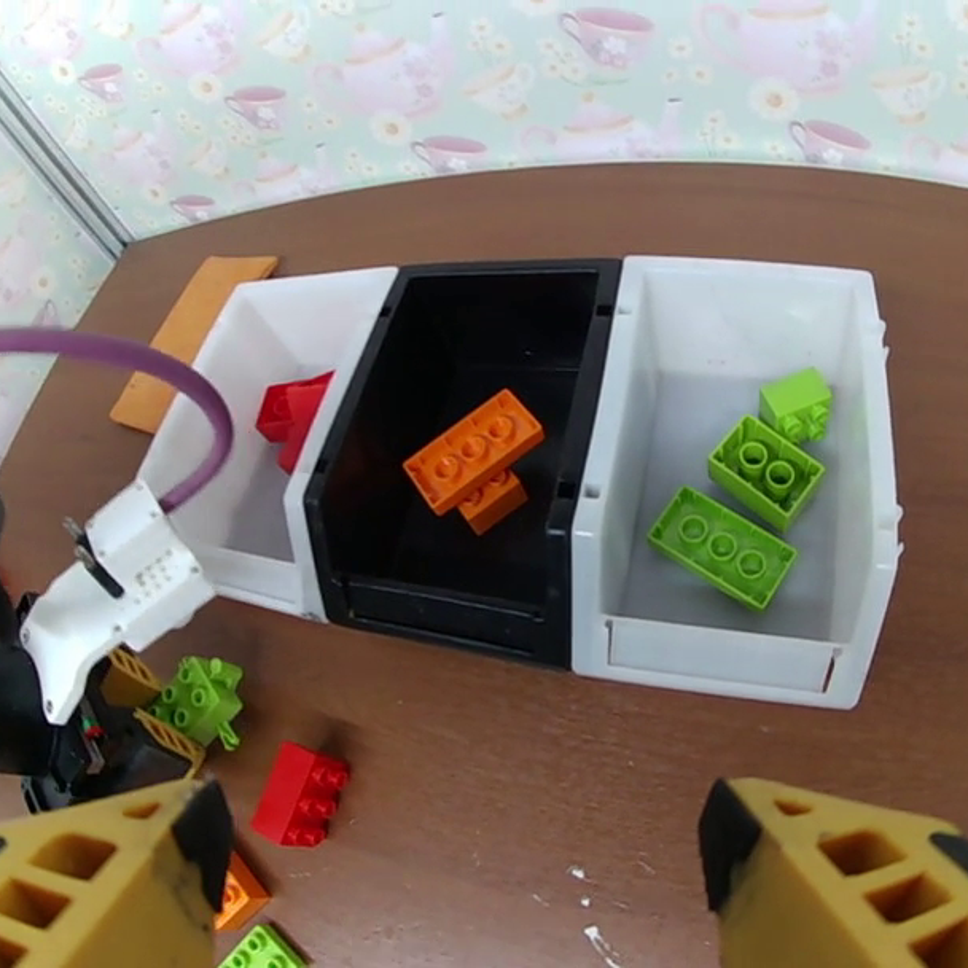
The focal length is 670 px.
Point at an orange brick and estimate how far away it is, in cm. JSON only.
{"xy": [457, 462], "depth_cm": 31.8}
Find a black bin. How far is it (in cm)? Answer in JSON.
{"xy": [472, 330], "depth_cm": 36.1}
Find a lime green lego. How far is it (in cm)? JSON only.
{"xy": [714, 542], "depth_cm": 28.5}
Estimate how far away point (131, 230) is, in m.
0.69
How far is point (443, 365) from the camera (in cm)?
37.6
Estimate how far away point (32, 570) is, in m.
0.45
